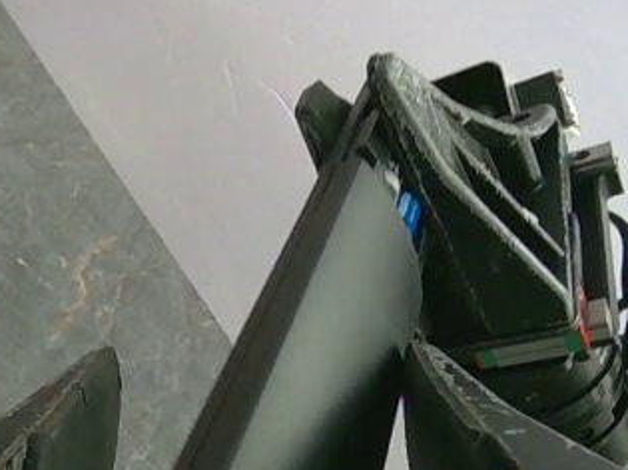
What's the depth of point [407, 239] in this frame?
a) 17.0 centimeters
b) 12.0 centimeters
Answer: a) 17.0 centimeters
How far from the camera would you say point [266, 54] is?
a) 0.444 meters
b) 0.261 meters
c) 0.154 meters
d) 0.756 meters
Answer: d) 0.756 meters
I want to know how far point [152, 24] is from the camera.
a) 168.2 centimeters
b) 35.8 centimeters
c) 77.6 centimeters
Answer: c) 77.6 centimeters
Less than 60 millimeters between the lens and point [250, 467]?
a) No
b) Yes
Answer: a) No
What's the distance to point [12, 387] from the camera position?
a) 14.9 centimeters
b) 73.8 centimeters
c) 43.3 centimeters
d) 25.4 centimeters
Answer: c) 43.3 centimeters
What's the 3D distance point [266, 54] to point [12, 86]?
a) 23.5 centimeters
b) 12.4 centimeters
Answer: a) 23.5 centimeters
